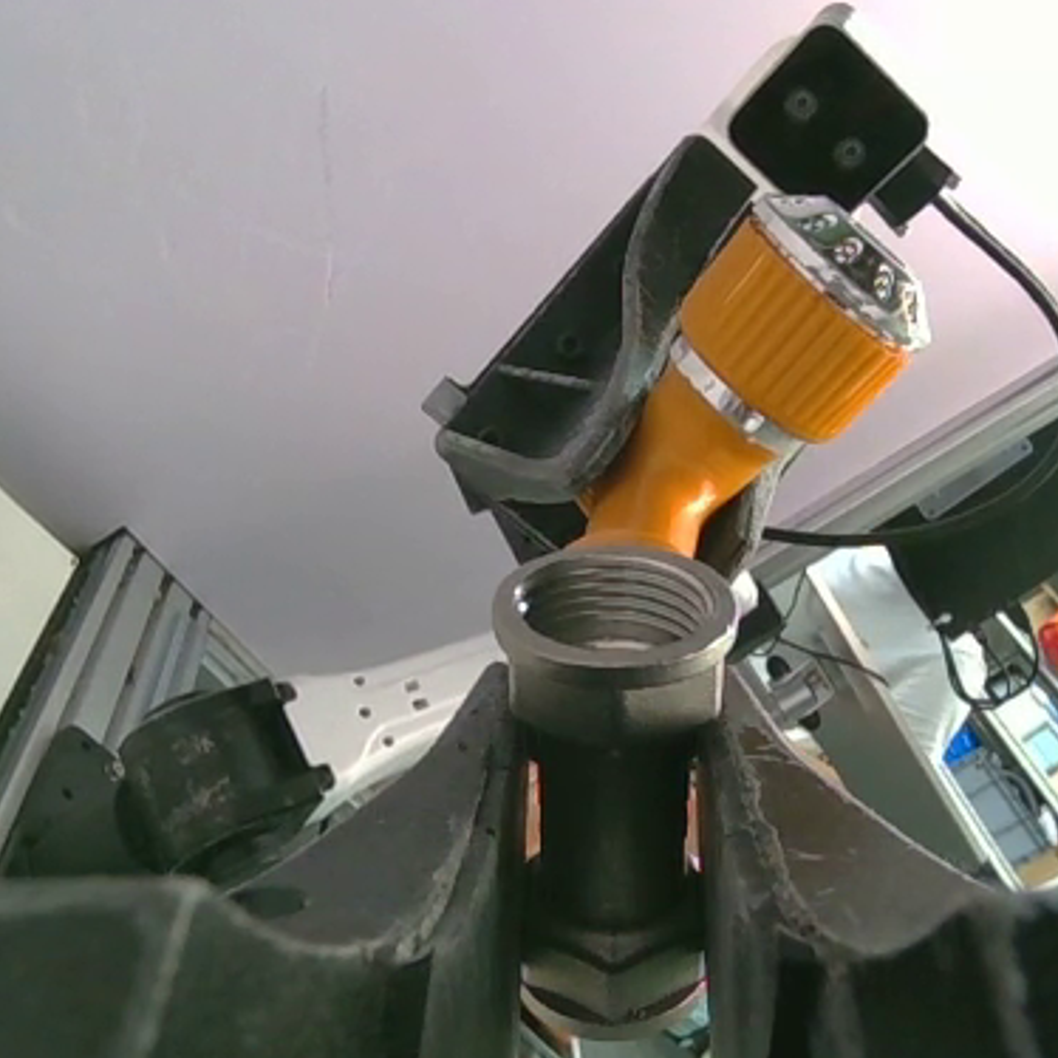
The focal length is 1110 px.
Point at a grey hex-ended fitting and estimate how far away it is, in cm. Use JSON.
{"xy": [629, 666], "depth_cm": 10.9}
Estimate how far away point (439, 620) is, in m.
0.884
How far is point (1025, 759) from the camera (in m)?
4.380
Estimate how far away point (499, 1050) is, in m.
0.101
